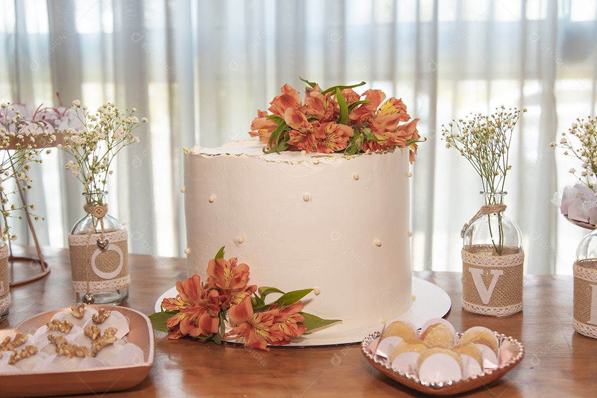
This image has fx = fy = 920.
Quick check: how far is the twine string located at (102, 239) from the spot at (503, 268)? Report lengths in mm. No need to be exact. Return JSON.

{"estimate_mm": 427}

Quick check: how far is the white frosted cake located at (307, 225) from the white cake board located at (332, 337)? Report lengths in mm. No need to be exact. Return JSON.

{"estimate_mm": 111}

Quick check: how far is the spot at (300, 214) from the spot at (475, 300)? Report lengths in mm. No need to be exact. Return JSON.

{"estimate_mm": 217}

